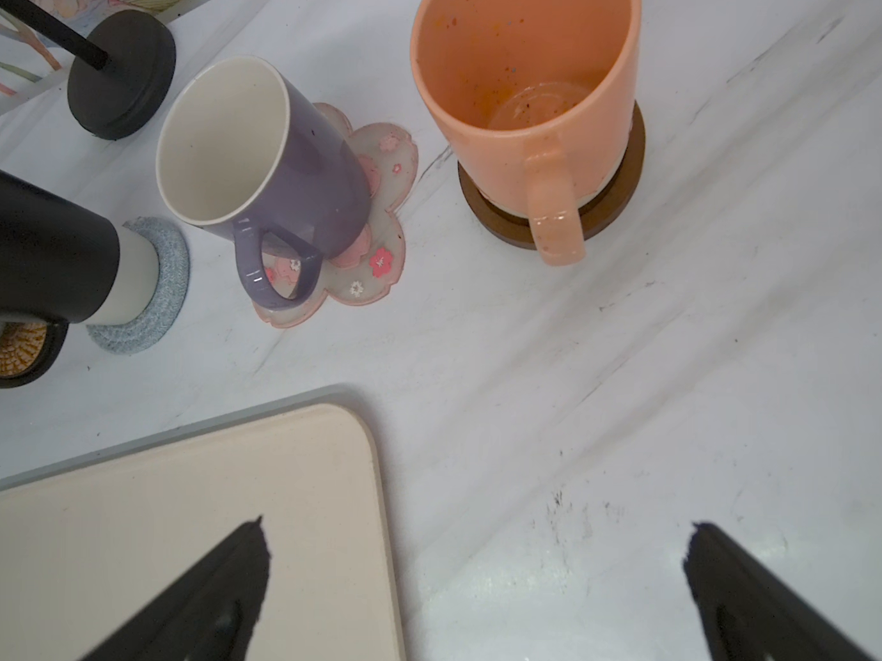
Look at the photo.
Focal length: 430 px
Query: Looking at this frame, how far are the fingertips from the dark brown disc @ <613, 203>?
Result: 7.5 inches
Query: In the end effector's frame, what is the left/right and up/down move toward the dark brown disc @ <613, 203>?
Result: right 3.1 inches; up 1.1 inches
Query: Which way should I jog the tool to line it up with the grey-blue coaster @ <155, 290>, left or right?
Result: left
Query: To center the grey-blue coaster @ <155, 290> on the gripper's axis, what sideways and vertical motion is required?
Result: left 9.5 inches; down 2.0 inches
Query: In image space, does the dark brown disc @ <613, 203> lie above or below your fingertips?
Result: above
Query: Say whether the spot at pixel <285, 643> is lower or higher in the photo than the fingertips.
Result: lower
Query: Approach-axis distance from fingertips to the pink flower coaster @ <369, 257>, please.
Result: 8.1 inches
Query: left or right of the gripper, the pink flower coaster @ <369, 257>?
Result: left
